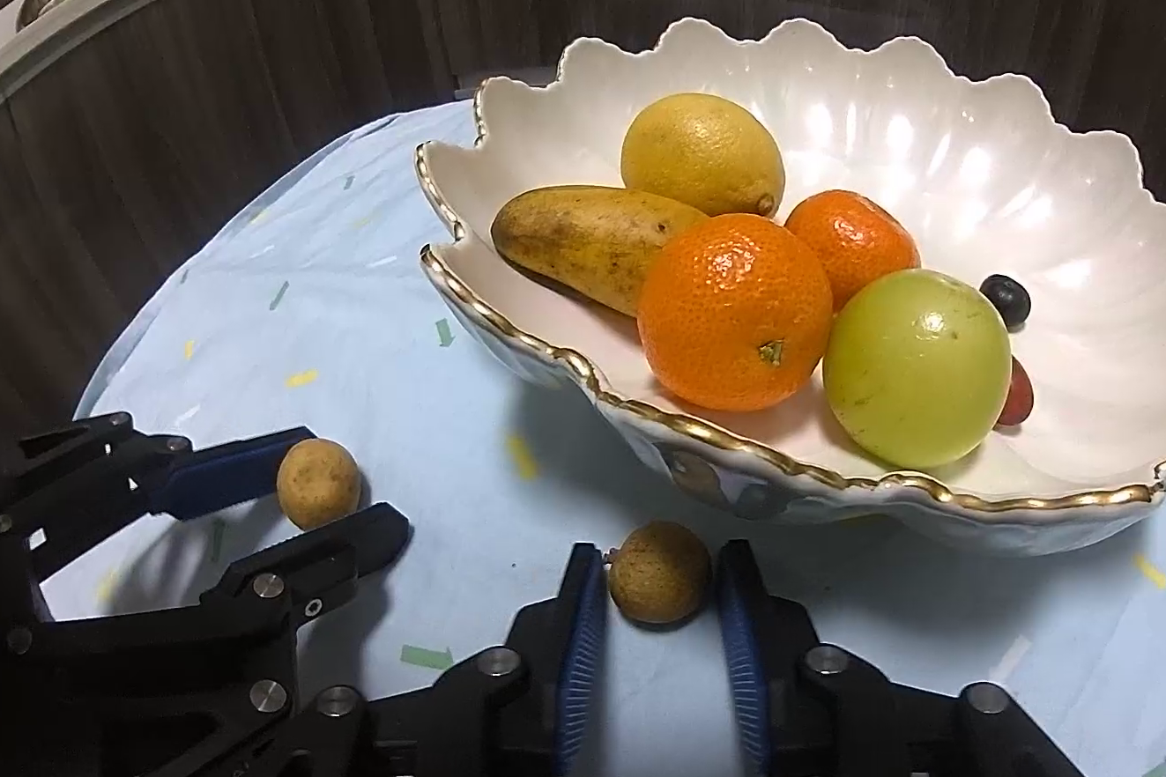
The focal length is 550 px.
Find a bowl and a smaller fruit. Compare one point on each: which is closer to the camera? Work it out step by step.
Bowl: at (960, 506), depth ≈ 6.9 cm
Smaller fruit: at (657, 572), depth ≈ 11.0 cm
Comparison: 6.9 < 11.0
Closer to the camera: bowl
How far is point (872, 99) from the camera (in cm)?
22.9
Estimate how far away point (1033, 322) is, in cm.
16.7
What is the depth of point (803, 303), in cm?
11.3
